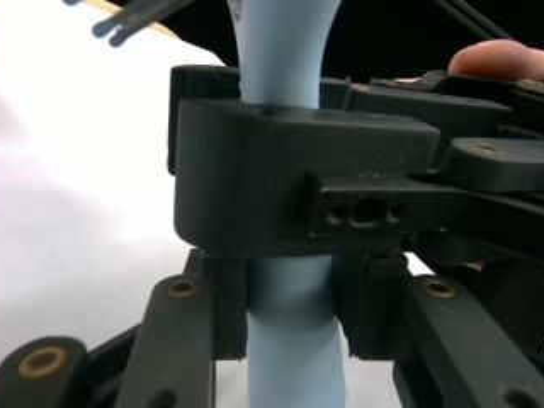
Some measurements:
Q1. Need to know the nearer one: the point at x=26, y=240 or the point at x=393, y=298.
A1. The point at x=393, y=298

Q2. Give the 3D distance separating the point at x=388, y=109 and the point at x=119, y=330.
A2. 12.4 cm

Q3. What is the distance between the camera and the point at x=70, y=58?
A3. 26.5 cm

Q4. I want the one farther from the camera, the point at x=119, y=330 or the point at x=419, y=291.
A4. The point at x=119, y=330

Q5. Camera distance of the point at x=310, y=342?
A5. 8.6 cm

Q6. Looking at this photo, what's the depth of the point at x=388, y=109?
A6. 9.5 cm

